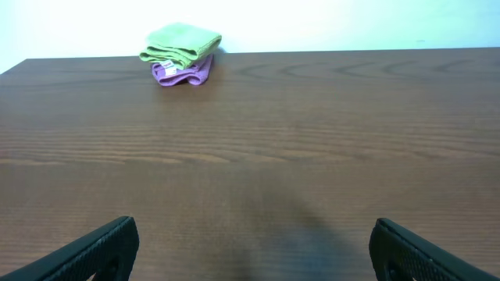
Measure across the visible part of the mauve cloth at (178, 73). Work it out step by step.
Actual size ~ 10.3 cm
Edge pixels: (155, 77), (210, 68)
Size in the image = sqrt((210 - 155)**2 + (77 - 68)**2) = 56 px
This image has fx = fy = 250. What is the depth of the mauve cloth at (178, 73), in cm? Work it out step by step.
Depth = focal length * actual size / size in the image = 250 * 10.3 / 56 = 46.0 cm
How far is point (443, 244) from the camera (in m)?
0.235
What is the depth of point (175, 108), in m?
0.424
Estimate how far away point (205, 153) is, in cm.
33.9
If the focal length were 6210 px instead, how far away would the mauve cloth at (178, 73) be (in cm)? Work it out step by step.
Depth = focal length * actual size / size in the image = 6210 * 10.3 / 56 = 1142.2 cm
